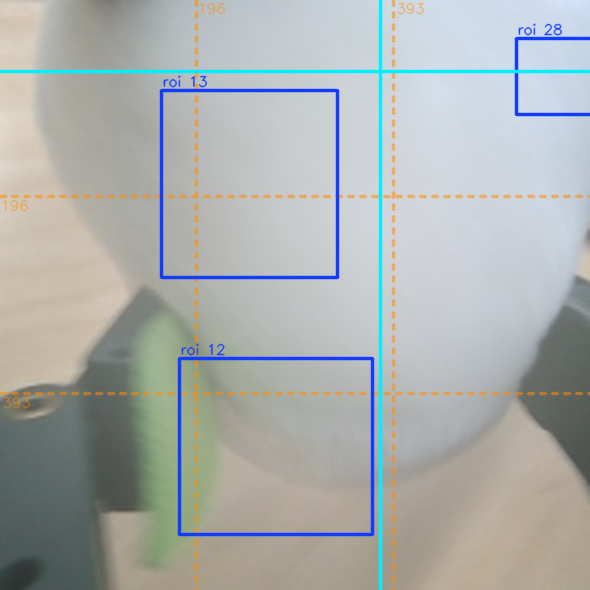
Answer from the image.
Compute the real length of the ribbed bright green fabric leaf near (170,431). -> At full length, the ribbed bright green fabric leaf near (170,431) measures close to 3.4 centimeters.
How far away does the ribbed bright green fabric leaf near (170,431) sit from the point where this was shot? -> The distance from the camera to the ribbed bright green fabric leaf near (170,431) comes out to 7.4 centimeters.
